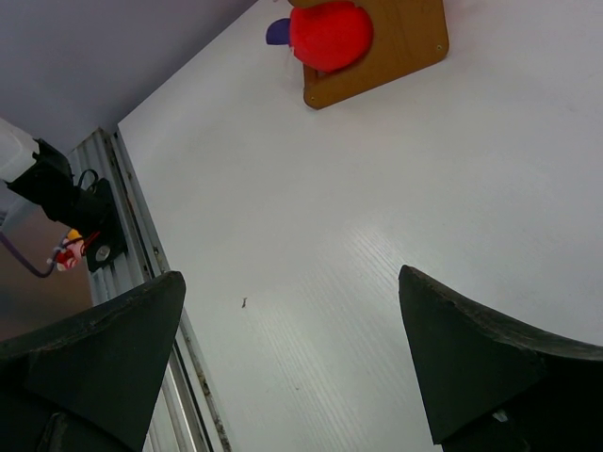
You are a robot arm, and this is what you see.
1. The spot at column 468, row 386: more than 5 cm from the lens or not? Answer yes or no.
yes
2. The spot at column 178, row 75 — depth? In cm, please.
75.5 cm
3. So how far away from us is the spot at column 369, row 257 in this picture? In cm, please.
37.5 cm
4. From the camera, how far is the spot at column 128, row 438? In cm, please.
10.1 cm
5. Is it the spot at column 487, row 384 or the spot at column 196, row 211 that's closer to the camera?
the spot at column 487, row 384
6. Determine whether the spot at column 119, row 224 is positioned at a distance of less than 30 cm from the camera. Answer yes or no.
no
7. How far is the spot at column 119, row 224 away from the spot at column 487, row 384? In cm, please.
61.0 cm
